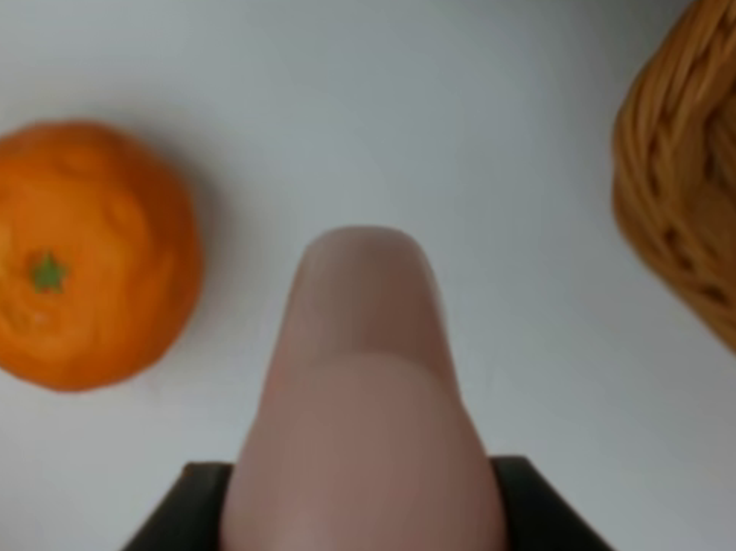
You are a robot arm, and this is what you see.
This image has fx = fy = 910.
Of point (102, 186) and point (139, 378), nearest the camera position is point (102, 186).
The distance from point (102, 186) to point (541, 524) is 17.5 cm.
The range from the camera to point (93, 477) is 30.0 cm.
